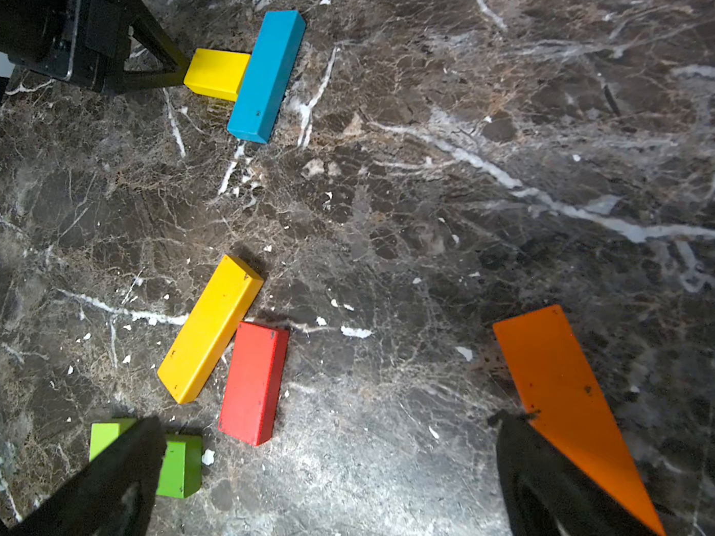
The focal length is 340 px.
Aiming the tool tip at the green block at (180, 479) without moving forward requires 88 mm to the left and 128 mm down.
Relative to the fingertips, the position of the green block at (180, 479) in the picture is lower.
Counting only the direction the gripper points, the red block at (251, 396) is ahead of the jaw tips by 78 mm.
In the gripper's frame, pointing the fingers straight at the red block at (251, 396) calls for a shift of 43 mm to the left and 78 mm down.
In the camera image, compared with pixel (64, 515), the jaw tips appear higher.
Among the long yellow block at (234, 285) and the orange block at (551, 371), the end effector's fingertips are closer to the orange block.
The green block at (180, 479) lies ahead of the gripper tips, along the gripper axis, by 63 mm.
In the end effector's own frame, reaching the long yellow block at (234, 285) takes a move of 58 mm to the left, 36 mm down and 121 mm forward.
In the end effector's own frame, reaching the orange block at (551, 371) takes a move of 95 mm to the right, 24 mm down and 45 mm forward.
